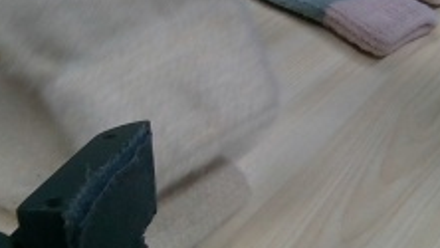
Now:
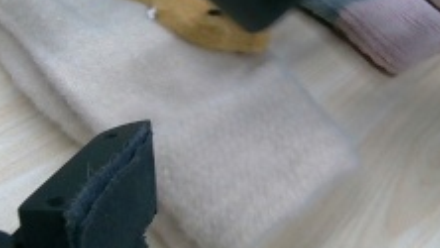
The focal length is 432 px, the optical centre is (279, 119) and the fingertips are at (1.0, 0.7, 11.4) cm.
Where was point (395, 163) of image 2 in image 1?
[386, 127]
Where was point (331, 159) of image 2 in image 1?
[328, 127]
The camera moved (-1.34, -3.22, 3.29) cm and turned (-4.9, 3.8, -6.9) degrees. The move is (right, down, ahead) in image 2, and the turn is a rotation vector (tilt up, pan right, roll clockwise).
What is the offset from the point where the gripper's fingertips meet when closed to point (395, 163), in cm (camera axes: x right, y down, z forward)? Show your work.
Match in image 1: (386, 127)
Lens distortion: small
Corrected for the turn = (386, 127) rotated by (4.9, -3.8, 6.9) degrees = (357, 101)
Shift in y = 101 - 163 = -62 px
Pixels from centre = 101 - 119 = -18 px
Depth = (focal length × move down - pixels from centre × move ahead) / shift = (432 × (-3.22) - (-18) × 3.29) / (-62) = (-1391.04 - (-59.22)) / (-62) = -1331.82 / (-62) = 21.5 cm
Right of the camera = (x - centre x) × depth / focal length = (395 - 279) × 21.5 / 432 = 5.8 cm
Down from the camera = (y - centre y) × depth / focal length = (163 - 119) × 21.5 / 432 = 2.2 cm
From the fingertips = (right, down, depth) - fingertips = (5.8, 2.2, 21.5) - (1.0, 0.7, 11.4) = (4.8, 1.5, 10.1) cm
If I closed now, would that point be between the fingertips? no
